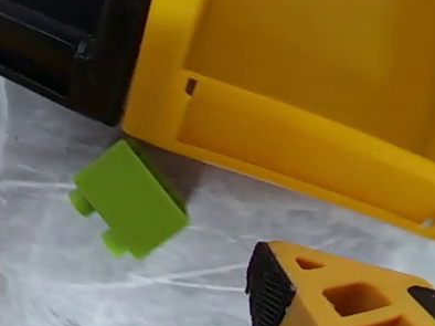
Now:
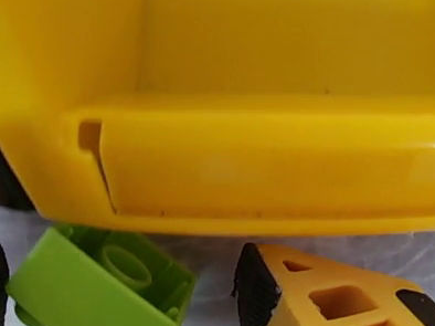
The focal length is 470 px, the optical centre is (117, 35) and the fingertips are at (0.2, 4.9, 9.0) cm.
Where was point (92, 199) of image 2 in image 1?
[170, 126]
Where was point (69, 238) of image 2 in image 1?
[132, 149]
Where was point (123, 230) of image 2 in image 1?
[173, 151]
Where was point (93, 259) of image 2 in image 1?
[145, 166]
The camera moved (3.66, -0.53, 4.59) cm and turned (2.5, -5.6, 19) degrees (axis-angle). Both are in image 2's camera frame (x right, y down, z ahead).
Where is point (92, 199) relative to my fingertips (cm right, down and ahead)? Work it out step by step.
Match in image 1: (170, 126)
Lens distortion: small
Without the rotation = (170, 126) rotated by (-2.5, 5.6, -19) degrees = (248, 118)
Shift in x = 248 - 92 = 156 px
Pixels from centre = 248 - 117 = 131 px
Depth = (focal length * move right - pixels from centre * move ahead) / shift = (470 * 3.66 - 131 * 4.59) / 156 = (1720.2 - 601.29) / 156 = 1118.91 / 156 = 7.2 cm
Right of the camera = (x - centre x) * depth / focal length = (92 - 117) * 7.2 / 470 = -0.4 cm
Down from the camera = (y - centre y) * depth / focal length = (199 - 35) * 7.2 / 470 = 2.5 cm
Offset = (right, down, depth) - fingertips = (-0.4, 2.5, 7.2) - (0.2, 4.9, 9.0) = (-0.6, -2.4, -1.8) cm
If I closed now, would that point be between the fingertips? no
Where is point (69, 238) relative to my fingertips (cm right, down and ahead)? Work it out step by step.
Match in image 1: (132, 149)
Lens distortion: small
Without the rotation = (132, 149) rotated by (-2.5, 5.6, -19) degrees = (219, 153)
Shift in x = 219 - 69 = 150 px
Pixels from centre = 219 - 117 = 102 px
Depth = (focal length * move right - pixels from centre * move ahead) / shift = (470 * 3.66 - 102 * 4.59) / 150 = (1720.2 - 468.18) / 150 = 1252.02 / 150 = 8.3 cm
Right of the camera ≈ -0.9 cm
Down from the camera ≈ 3.9 cm
Offset = (right, down, depth) - fingertips = (-0.9, 3.9, 8.3) - (0.2, 4.9, 9.0) = (-1.1, -1.0, -0.7) cm
If I closed now, would that point be between the fingertips? maybe
